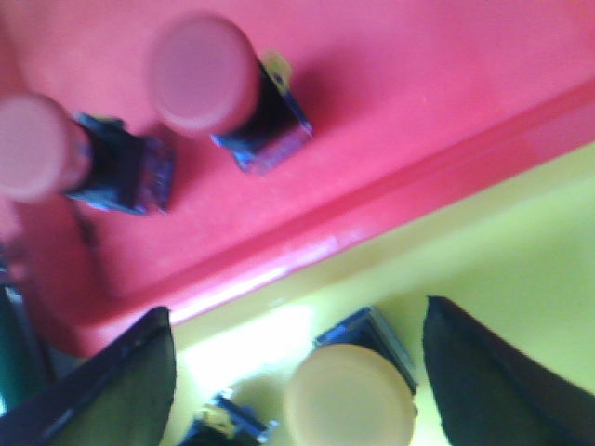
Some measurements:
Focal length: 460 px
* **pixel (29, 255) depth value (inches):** 8.6
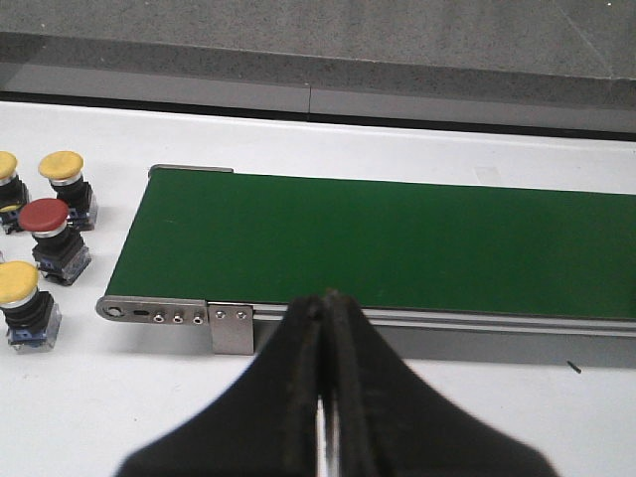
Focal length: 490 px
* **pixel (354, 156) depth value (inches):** 24.1
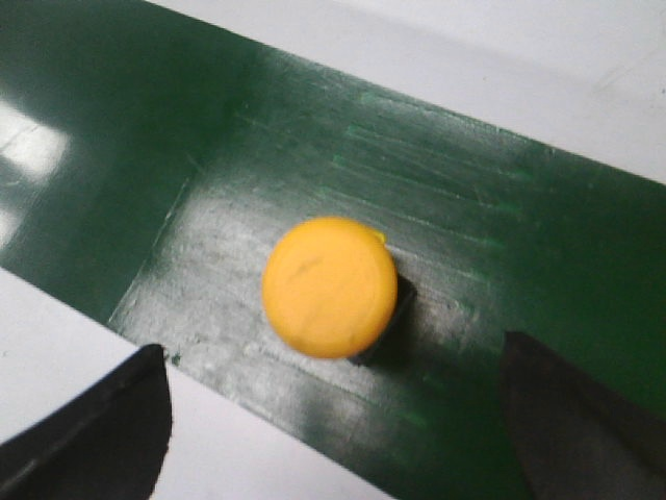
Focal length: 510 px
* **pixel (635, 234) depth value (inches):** 7.6
